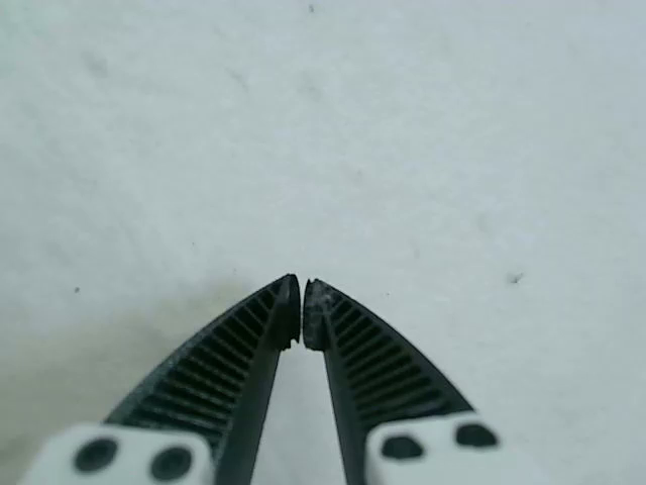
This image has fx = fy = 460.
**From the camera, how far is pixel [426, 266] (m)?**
0.165 m

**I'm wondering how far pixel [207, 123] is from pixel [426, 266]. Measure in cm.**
9.0 cm

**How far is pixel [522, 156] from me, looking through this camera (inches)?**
7.0 in

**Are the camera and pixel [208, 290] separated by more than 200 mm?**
No

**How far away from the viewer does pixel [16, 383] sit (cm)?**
13.4 cm

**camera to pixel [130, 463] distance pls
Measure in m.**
0.075 m

